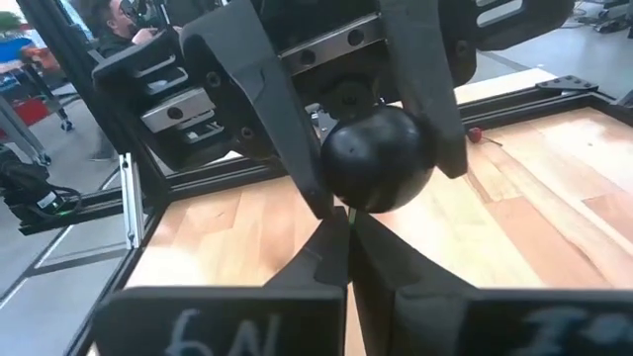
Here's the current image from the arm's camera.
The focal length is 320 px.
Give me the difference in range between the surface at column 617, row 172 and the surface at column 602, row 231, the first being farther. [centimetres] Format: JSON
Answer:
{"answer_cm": 5.9}
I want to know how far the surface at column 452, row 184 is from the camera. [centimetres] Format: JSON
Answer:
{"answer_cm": 43.6}
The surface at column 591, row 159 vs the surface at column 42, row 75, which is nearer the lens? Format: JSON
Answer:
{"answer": "surface at column 591, row 159"}
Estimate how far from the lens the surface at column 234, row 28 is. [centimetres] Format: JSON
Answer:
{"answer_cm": 10.9}
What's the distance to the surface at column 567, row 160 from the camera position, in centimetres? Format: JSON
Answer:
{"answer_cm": 41.6}
